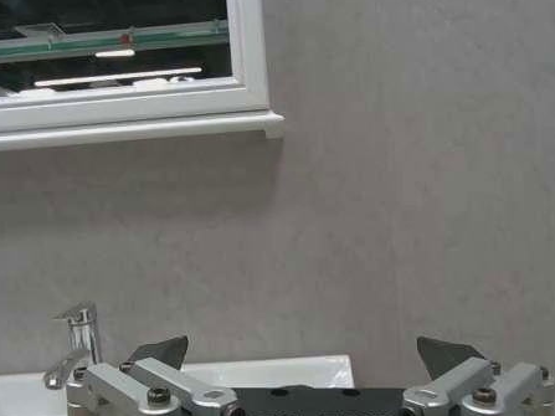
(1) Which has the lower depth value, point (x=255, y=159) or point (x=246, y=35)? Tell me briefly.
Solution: Point (x=246, y=35).
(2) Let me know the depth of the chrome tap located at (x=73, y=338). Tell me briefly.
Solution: Approximately 695 millimetres.
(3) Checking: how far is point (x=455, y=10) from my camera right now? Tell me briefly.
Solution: Close to 735 millimetres.
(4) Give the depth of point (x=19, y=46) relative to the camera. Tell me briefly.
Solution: Depth: 734 millimetres.
